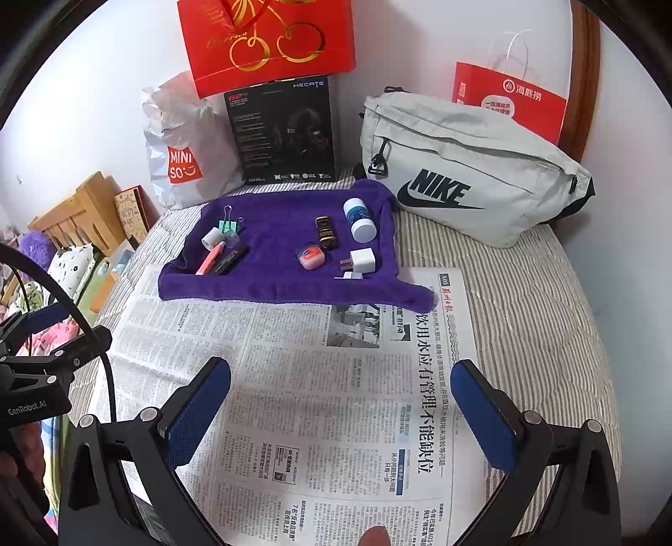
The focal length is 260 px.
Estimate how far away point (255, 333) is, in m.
0.30
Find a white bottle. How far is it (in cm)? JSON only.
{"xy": [358, 219], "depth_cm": 37.1}
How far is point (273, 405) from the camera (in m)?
0.24
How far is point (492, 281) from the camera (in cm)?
33.2
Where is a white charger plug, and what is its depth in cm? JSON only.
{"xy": [360, 261], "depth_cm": 33.0}
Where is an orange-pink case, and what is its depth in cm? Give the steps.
Location: (311, 256)
Endpoints: (301, 264), (322, 250)
Span in the image = sqrt((322 - 301)**2 + (264 - 250)**2) = 25 px
Real span ~ 3.5 cm
Depth = focal length * real span / span in the image = 260 * 3.5 / 25 = 36.4 cm
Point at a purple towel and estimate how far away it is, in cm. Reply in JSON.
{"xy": [269, 286], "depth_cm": 31.2}
